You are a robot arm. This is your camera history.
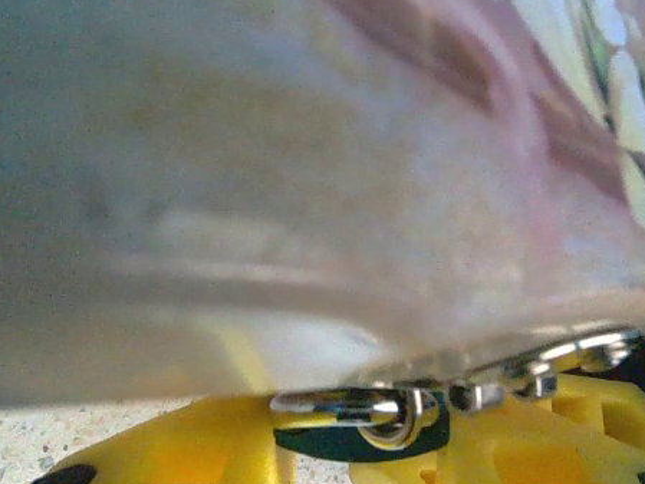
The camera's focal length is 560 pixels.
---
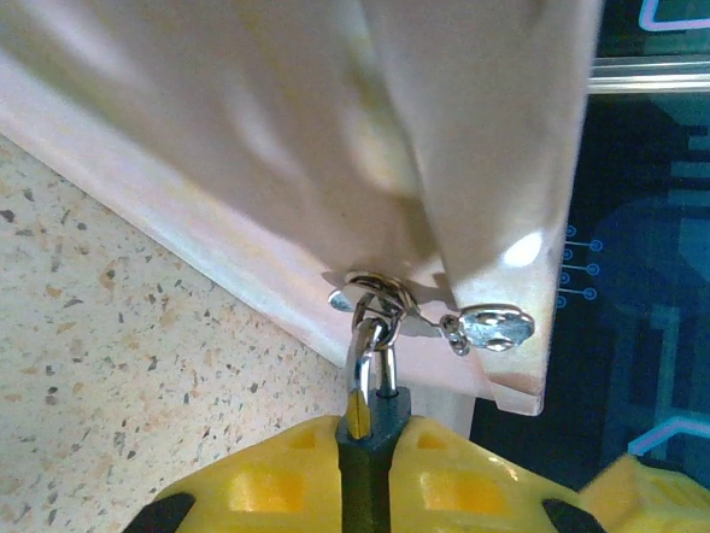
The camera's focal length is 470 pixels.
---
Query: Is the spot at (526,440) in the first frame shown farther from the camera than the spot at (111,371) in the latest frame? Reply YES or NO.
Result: NO
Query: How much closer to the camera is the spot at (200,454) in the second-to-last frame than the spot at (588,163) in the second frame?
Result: 65.1 centimetres
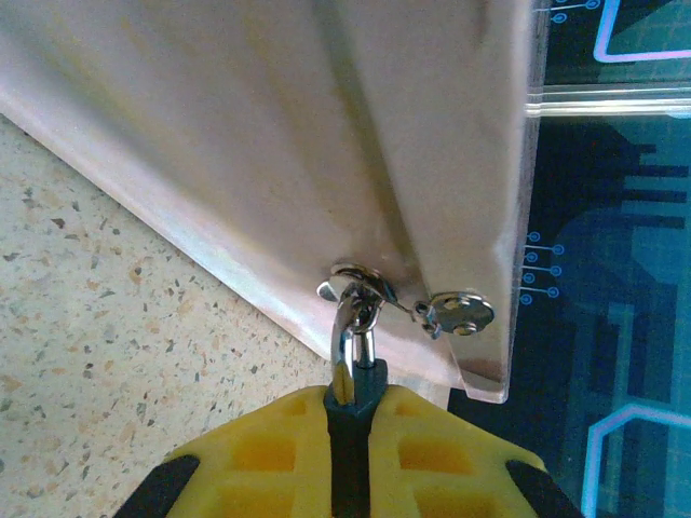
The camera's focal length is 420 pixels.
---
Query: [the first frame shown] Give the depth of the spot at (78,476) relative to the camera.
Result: 6.5 centimetres
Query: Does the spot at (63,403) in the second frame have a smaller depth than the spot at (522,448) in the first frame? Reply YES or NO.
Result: NO
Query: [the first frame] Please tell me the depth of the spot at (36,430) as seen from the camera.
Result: 13.9 centimetres
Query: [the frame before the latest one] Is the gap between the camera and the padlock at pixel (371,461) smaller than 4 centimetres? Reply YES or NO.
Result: NO
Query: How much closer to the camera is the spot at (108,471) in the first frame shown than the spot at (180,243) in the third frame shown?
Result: 4.7 centimetres
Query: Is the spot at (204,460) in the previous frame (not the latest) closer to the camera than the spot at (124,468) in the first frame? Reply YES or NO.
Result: NO
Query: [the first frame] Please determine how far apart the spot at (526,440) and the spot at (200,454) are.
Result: 4.1 centimetres
